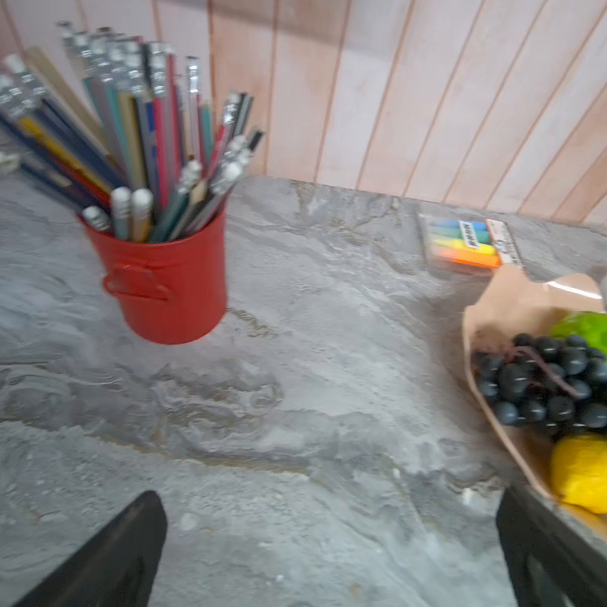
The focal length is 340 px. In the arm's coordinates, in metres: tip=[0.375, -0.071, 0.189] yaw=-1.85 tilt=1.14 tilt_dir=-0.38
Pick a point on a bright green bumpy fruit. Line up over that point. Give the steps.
Bright green bumpy fruit: at (598, 327)
Where the gripper would land: (274, 563)
Offset right in the image ≈ 0.278 m
Offset up in the image ≈ 0.164 m
Image right, in the arm's axes = (cos(yaw), sin(yaw)) = (cos(-1.85), sin(-1.85)) = (-0.276, -0.961)
Image up, in the arm's axes = (-sin(yaw), cos(yaw)) = (0.961, -0.276)
Move = offset right × image right + offset up × image up = 0.278 × (-0.276, -0.961) + 0.164 × (0.961, -0.276) = (0.081, -0.312) m
Target = tip + move = (0.375, -0.071) + (0.081, -0.312) = (0.456, -0.383) m
Distance to move = √(0.081² + (-0.312)²) = 0.322 m
Lined up before moving (within 0.02 m)? 0.322 ≥ 0.02, so no
